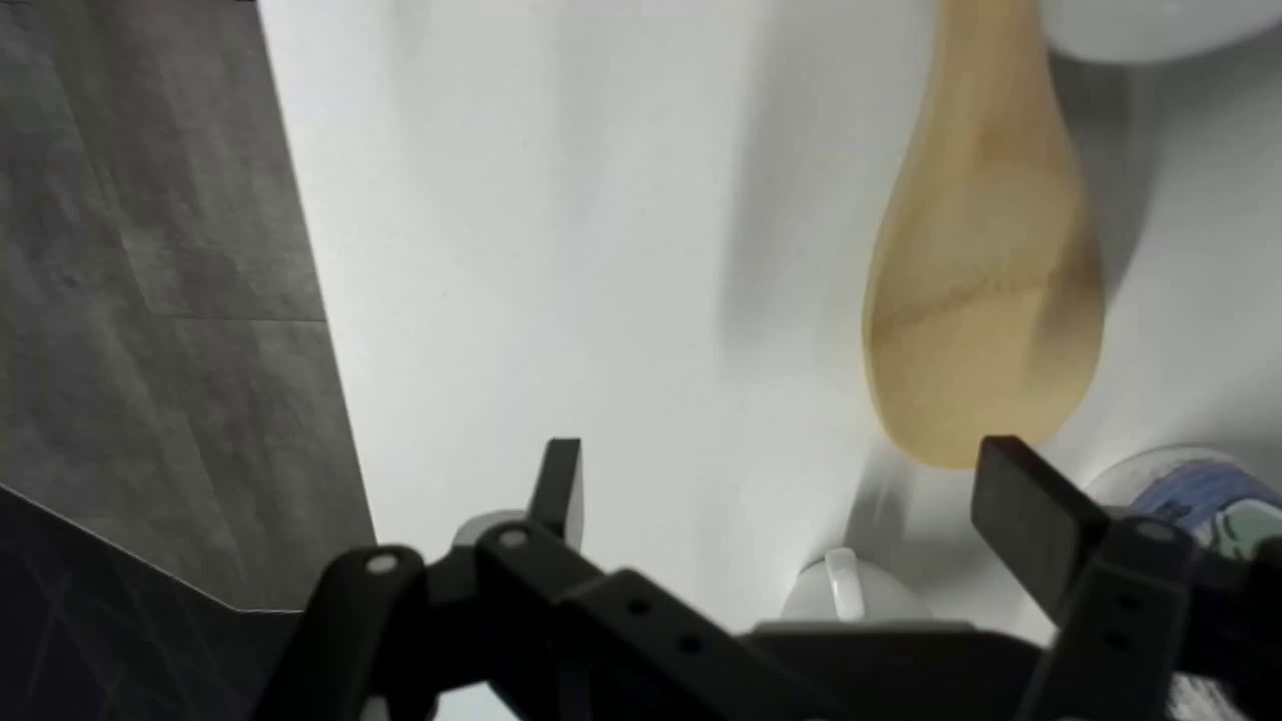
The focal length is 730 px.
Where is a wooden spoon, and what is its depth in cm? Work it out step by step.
Location: (986, 288)
Edges: (879, 233), (1093, 233)
Size in the image = 1093 − 879 = 214 px
Physical size ≈ 4.8 cm
Distance = focal length × physical size / size in the image = 730 × 4.8 / 214 = 16.4 cm
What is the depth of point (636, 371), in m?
0.23
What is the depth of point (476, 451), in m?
0.24
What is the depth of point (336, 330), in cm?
22.0
